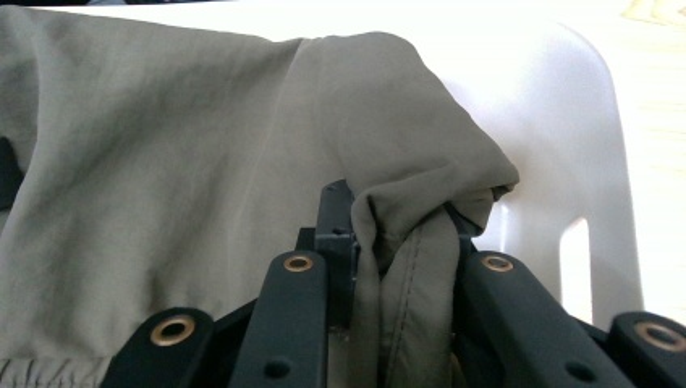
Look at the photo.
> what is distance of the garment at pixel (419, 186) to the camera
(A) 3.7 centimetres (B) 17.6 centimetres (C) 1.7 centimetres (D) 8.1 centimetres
D
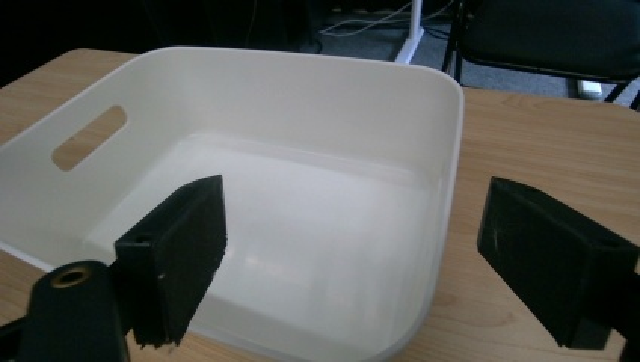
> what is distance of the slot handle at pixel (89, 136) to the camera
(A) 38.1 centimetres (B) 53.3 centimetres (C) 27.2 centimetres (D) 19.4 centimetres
A
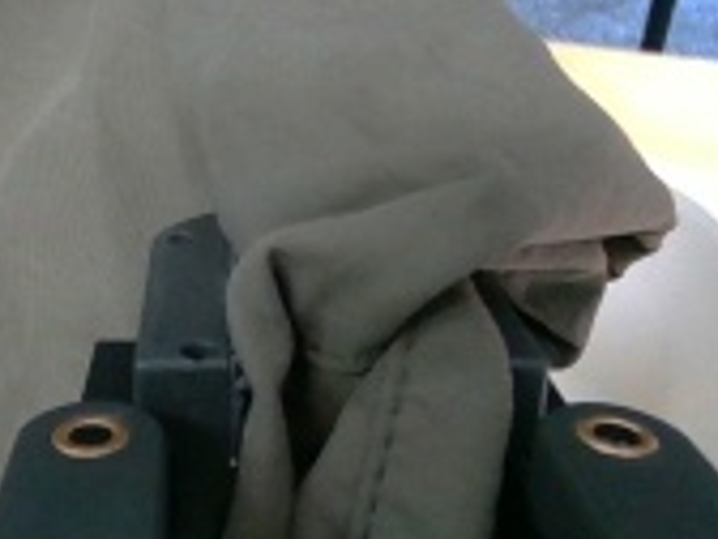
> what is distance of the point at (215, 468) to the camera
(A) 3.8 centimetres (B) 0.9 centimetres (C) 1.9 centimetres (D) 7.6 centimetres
D
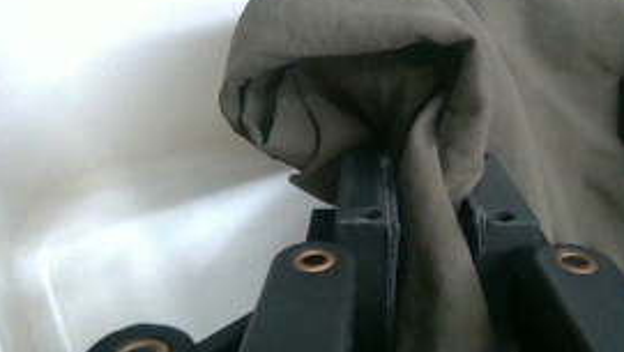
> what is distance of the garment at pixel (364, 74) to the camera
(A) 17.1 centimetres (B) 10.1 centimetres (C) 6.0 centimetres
B
